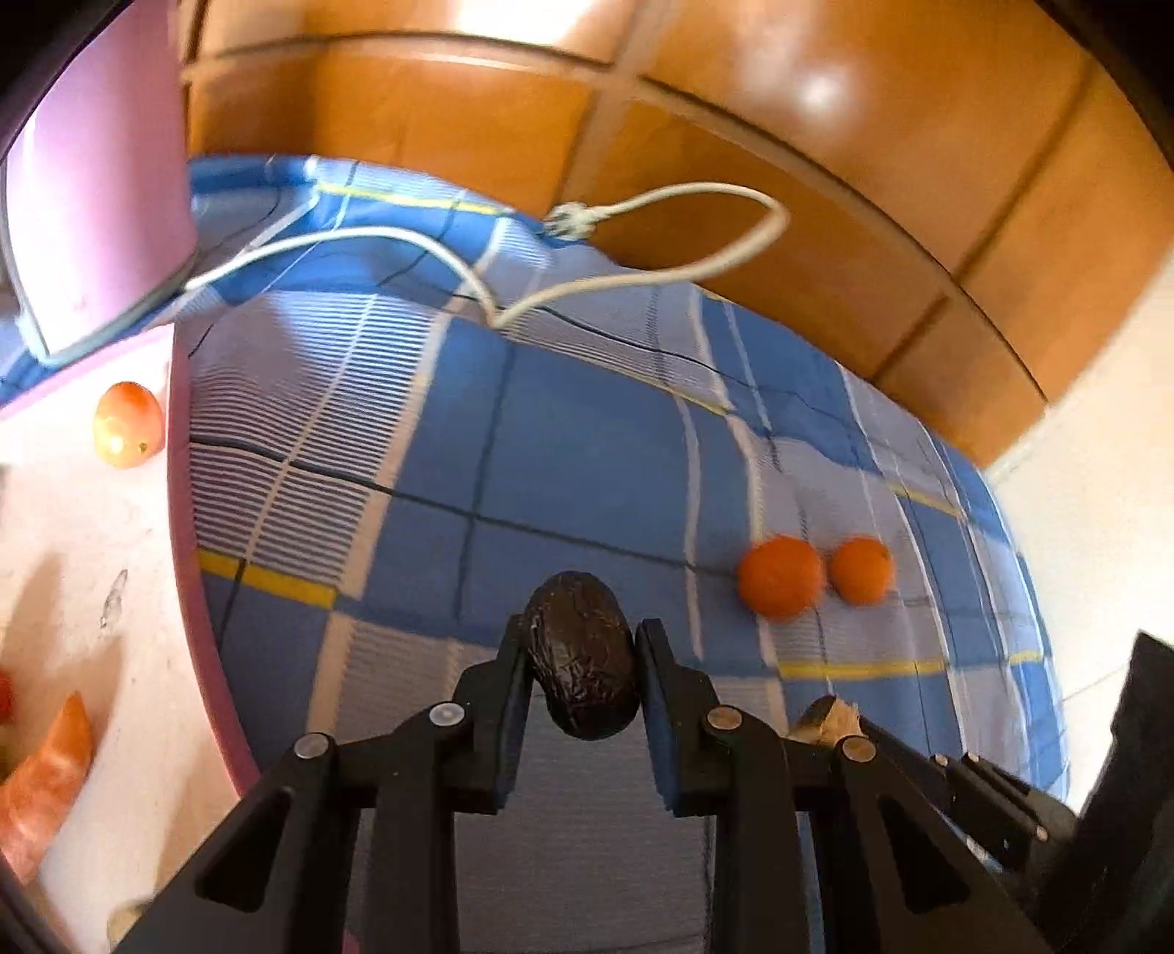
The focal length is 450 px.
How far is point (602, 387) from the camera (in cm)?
21.9
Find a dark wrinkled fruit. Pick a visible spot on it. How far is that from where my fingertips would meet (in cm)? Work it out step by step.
Where the fingertips would meet: at (581, 629), depth ≈ 13.1 cm
Dark wrinkled fruit: at (577, 627), depth ≈ 10.1 cm
Ahead = object depth − fingertip depth = 10.1 − 13.1 = -3.0 cm
Right of the fingertips ≈ -0.1 cm
Down from the fingertips ≈ -0.8 cm
Straight-line distance = √(ahead² + right² + down²) = √((-3.0)² + (-0.1)² + (-0.8)²) = 3.1 cm
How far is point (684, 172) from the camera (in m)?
0.269
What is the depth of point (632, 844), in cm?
11.7
